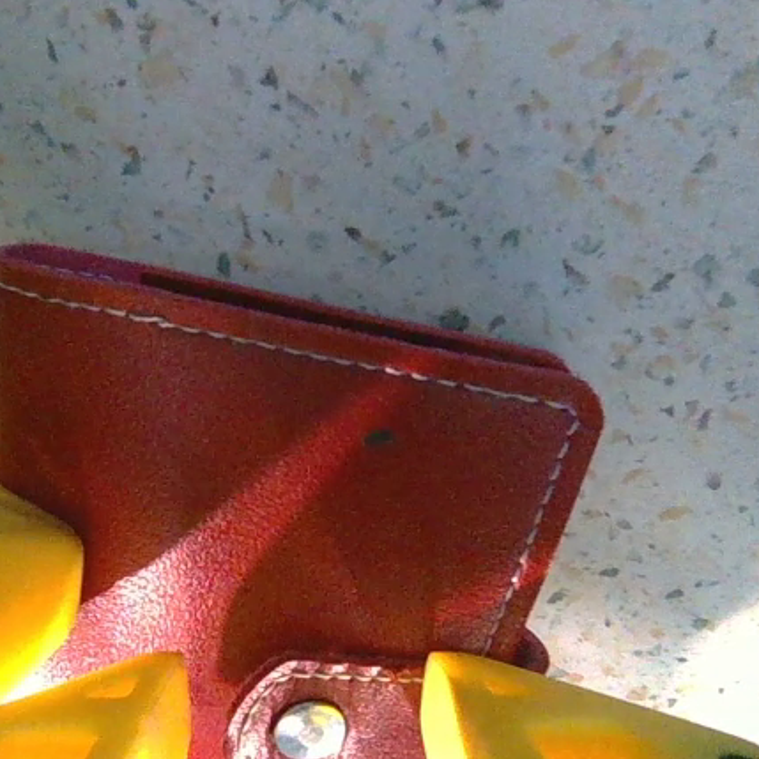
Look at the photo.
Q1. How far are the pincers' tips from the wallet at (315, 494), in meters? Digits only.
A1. 0.028

